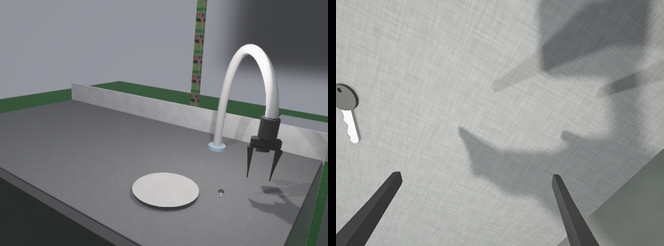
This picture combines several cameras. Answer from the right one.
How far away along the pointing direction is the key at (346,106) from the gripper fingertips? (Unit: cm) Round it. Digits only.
8
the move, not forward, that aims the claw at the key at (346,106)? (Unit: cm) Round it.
left 12; up 1
